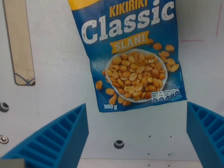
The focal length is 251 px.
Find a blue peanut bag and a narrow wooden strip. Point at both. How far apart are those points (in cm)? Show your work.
Blue peanut bag: pixel (131, 51), depth ≈ 38.3 cm
Narrow wooden strip: pixel (19, 34), depth ≈ 41.9 cm
Difference in the image plane ≈ 18.9 cm
Depth difference = 41.9 − 38.3 = 3.6 cm
Distance = √(difference in the image plane² + depth difference²) = √(18.9² + 3.6²) = 19.2 cm
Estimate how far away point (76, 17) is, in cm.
36.6
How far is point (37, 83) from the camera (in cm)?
45.9
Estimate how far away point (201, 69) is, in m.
0.44
